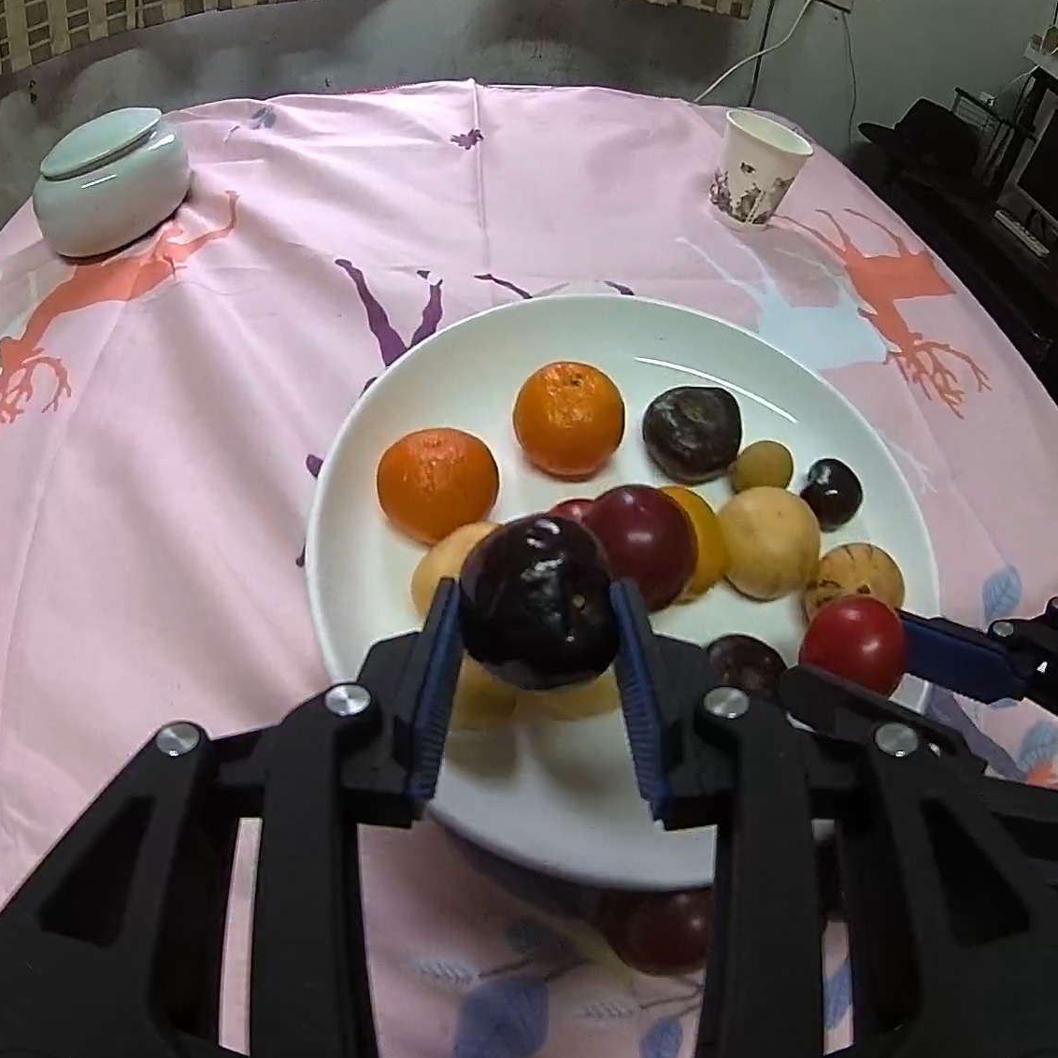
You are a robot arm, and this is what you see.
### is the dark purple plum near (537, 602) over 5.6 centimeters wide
no

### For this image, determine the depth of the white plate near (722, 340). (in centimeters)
approximately 28.0 centimeters

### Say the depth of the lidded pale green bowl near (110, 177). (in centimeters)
approximately 29.3 centimeters

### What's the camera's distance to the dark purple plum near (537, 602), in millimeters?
approximately 104 millimeters

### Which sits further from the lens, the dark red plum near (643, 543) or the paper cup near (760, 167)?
the paper cup

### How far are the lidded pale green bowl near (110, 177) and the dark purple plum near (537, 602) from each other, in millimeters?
approximately 419 millimeters

